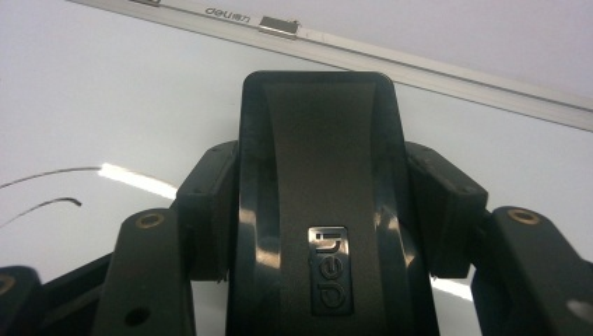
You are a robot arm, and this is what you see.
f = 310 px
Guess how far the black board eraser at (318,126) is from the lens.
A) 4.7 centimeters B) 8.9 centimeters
B) 8.9 centimeters
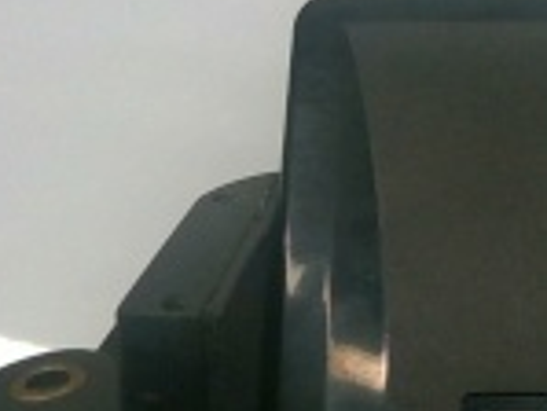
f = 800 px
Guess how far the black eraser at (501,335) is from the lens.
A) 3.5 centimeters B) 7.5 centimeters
B) 7.5 centimeters
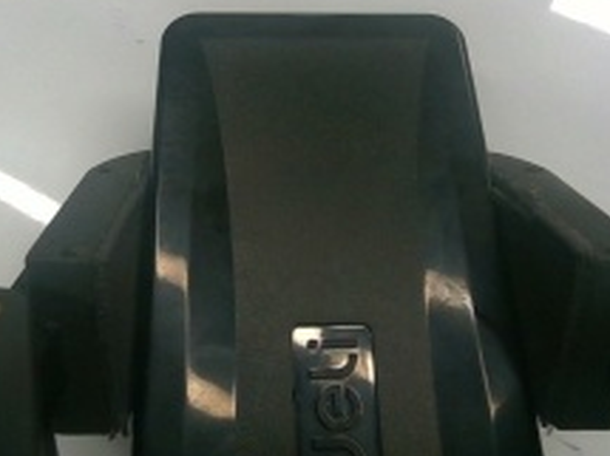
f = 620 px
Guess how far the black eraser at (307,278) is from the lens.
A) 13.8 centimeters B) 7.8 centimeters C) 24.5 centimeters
B) 7.8 centimeters
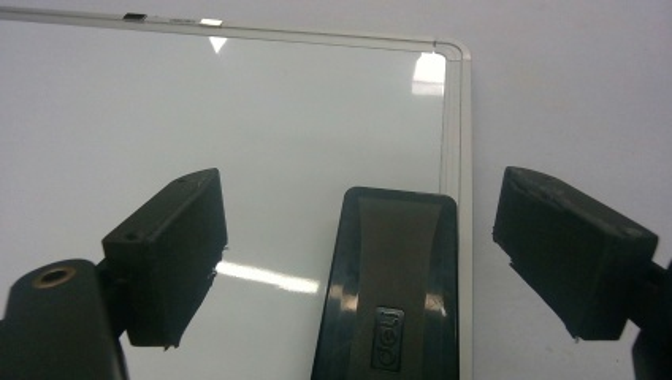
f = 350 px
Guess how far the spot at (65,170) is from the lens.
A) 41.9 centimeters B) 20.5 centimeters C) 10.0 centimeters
B) 20.5 centimeters
